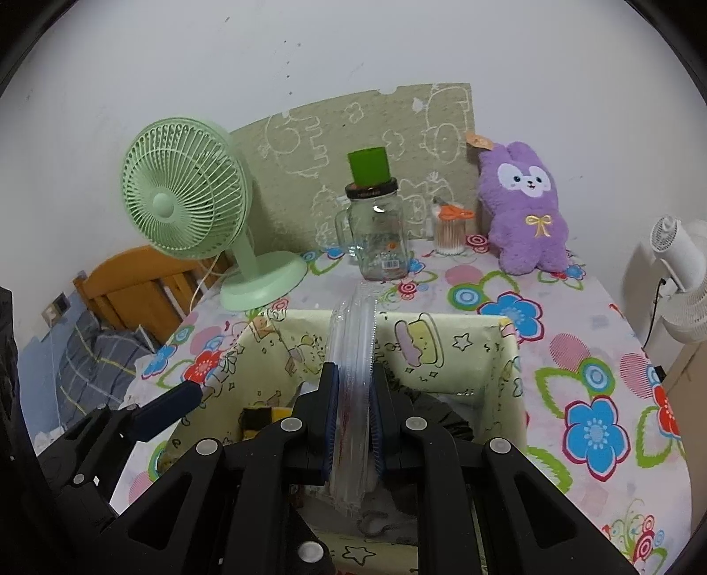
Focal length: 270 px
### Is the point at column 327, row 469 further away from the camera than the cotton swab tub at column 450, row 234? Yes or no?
No

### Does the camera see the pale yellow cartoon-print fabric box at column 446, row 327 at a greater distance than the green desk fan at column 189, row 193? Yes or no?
No

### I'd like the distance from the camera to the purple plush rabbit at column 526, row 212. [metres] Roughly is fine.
0.31

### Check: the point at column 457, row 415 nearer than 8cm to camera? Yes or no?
No

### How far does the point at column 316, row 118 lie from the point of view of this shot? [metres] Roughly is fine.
0.39

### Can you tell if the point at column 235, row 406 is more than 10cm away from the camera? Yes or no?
Yes

